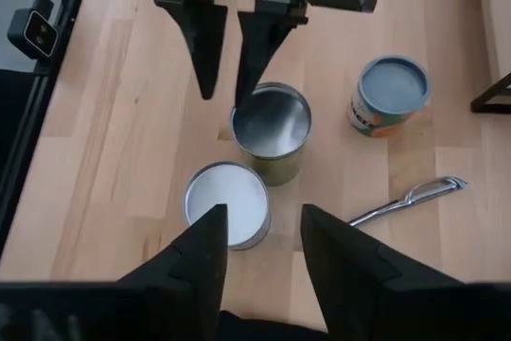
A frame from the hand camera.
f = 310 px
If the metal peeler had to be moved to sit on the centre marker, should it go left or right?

left

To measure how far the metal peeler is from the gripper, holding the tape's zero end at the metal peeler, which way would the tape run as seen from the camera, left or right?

left

